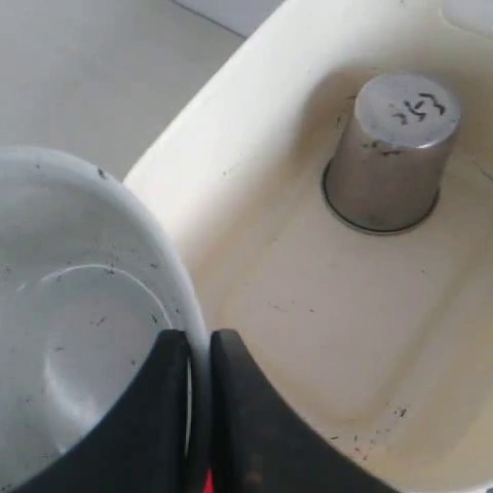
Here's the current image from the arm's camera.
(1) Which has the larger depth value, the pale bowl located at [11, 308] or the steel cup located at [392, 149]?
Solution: the steel cup
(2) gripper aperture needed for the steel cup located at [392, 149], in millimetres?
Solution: about 63 mm
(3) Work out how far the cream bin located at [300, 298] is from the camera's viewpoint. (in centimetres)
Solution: about 32.5 cm
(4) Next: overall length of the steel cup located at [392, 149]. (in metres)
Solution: about 0.100 m
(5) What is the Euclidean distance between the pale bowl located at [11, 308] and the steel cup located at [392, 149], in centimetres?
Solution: about 21.7 cm
